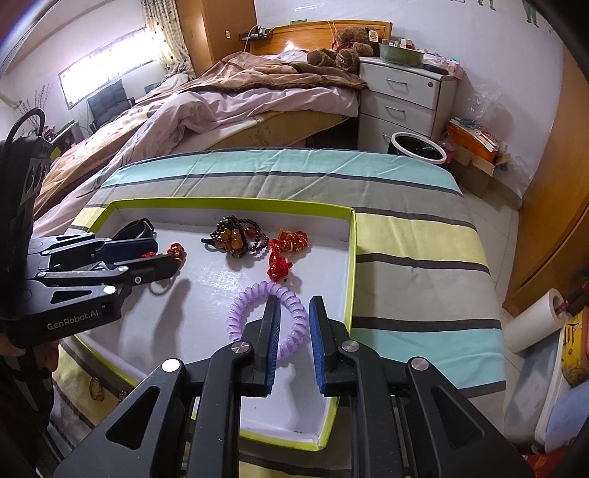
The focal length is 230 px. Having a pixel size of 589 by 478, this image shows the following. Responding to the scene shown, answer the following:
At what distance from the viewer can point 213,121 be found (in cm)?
65.7

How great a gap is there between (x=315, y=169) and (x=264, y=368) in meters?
0.217

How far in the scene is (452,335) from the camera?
0.118m

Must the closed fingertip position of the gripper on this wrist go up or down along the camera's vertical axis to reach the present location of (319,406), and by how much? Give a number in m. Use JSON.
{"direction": "down", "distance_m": 0.055}

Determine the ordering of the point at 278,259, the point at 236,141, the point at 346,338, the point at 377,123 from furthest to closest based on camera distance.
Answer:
the point at 377,123 → the point at 236,141 → the point at 278,259 → the point at 346,338

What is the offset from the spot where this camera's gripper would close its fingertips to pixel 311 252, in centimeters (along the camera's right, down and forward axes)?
(1.4, -3.2, 4.5)

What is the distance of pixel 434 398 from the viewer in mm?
50

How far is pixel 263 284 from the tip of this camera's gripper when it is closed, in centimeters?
3.2

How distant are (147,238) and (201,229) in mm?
54

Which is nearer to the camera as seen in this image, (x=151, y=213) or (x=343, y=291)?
(x=343, y=291)

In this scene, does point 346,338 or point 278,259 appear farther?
point 278,259

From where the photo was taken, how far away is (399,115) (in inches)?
32.32

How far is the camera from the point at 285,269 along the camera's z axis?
0.491ft

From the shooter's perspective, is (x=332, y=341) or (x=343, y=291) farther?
(x=343, y=291)

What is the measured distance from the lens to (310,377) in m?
0.118

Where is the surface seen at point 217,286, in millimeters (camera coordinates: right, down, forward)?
(-56, 30, 162)

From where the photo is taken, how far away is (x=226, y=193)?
9.28 inches

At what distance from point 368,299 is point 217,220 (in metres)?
0.142

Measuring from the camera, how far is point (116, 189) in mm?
293

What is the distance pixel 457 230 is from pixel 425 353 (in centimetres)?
12.3

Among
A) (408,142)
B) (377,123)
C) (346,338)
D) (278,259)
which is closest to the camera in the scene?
(346,338)

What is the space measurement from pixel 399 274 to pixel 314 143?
1.202 metres

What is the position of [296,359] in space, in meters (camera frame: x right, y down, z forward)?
(0.002, 0.068, 0.125)

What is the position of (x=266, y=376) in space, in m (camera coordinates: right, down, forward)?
(-0.009, 0.044, 0.068)

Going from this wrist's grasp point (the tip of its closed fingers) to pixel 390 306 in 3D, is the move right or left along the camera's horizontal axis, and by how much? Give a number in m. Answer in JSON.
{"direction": "right", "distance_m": 0.065}

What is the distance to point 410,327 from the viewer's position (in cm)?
12.9

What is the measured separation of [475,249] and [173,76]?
2902mm
